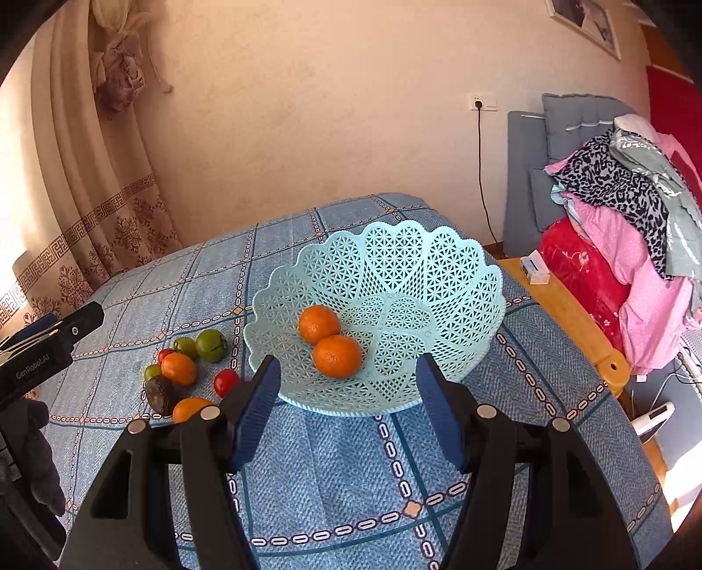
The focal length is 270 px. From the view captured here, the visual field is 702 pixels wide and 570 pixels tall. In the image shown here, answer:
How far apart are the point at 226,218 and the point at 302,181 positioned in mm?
384

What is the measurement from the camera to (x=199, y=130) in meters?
0.849

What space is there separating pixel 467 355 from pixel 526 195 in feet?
4.523

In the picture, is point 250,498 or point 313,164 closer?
point 250,498

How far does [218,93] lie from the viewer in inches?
30.60

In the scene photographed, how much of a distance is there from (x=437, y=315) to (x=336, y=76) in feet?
3.527

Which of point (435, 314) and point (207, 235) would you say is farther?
point (207, 235)

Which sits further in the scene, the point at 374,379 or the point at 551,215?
the point at 551,215

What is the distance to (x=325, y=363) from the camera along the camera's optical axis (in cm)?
20.3

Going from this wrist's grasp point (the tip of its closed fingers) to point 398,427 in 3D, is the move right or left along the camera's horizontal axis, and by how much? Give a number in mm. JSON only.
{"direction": "right", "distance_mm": 35}

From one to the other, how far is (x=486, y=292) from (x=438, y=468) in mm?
140

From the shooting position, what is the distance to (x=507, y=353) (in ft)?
0.658

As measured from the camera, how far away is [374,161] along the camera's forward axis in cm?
108.7

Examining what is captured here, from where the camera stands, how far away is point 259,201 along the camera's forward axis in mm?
1098

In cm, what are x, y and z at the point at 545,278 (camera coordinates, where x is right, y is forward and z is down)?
(76.3, 84.2, -4.2)

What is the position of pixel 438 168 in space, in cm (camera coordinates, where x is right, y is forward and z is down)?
(43.3, 114.8, -57.8)

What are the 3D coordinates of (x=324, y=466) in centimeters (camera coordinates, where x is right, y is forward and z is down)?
(-1.7, 16.2, 12.6)

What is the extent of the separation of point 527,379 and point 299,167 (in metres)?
1.109

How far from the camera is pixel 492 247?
1.469 meters

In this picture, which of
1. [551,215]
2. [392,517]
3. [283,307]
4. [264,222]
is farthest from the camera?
[551,215]

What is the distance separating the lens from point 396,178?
1151mm

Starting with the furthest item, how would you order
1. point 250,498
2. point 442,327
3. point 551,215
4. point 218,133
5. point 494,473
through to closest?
1. point 551,215
2. point 218,133
3. point 442,327
4. point 250,498
5. point 494,473

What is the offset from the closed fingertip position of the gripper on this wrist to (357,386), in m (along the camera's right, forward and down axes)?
(0.006, 0.077, 0.041)

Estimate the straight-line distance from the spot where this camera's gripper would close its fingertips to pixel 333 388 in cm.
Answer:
8.4

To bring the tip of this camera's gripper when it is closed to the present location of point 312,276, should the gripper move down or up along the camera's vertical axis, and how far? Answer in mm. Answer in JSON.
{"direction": "up", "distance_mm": 50}

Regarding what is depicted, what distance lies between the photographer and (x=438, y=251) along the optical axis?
0.264m

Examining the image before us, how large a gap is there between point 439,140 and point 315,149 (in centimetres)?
57.1
